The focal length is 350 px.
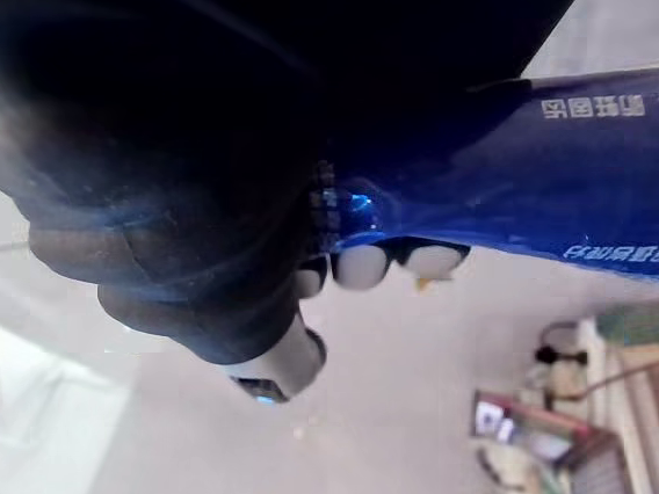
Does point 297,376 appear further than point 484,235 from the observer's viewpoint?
Yes

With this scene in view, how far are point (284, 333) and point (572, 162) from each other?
81 millimetres

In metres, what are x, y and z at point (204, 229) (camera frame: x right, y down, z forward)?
(-0.023, -0.003, 0.063)

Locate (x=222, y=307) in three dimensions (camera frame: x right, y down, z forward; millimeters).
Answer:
(-24, 14, 78)

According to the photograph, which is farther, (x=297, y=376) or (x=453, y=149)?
(x=297, y=376)

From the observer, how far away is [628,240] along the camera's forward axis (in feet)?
0.285

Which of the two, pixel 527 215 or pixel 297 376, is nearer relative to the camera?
pixel 527 215

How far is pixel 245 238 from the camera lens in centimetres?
6.9

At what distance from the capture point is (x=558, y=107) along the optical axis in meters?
0.083

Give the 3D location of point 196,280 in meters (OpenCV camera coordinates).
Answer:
(-0.028, 0.007, 0.071)

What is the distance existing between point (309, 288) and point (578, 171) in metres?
0.074

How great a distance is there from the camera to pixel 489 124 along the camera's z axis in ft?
0.272

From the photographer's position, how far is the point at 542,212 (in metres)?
0.086

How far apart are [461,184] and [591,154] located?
0.028 metres

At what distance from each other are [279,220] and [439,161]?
0.131 ft

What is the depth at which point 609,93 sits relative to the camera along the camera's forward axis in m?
0.085

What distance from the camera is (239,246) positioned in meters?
0.069

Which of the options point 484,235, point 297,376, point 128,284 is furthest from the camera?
point 297,376

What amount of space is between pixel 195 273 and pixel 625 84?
0.351 feet

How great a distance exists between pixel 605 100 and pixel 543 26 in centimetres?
2.3

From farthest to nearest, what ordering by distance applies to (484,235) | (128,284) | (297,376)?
(297,376), (484,235), (128,284)

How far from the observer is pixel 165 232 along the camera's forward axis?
0.062m

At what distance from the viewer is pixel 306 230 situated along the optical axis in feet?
0.291
